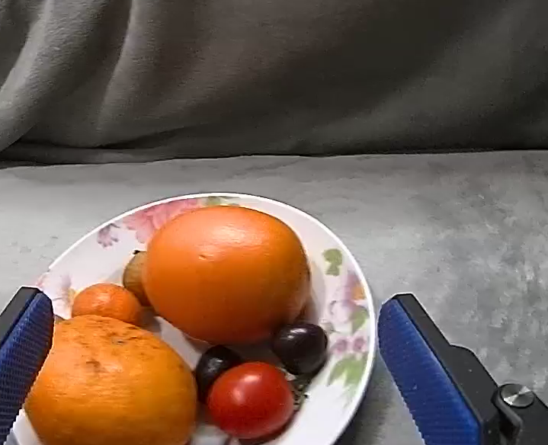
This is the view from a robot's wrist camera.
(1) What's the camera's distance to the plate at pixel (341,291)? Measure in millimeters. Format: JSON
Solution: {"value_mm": 215}
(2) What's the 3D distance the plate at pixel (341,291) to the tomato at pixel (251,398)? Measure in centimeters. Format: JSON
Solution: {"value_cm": 6.8}
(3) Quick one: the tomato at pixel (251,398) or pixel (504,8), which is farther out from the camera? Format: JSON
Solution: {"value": "pixel (504,8)"}
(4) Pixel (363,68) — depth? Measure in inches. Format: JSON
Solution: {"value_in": 11.1}
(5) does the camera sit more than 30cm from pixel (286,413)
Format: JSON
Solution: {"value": false}
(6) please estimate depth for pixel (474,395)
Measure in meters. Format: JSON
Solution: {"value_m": 0.081}
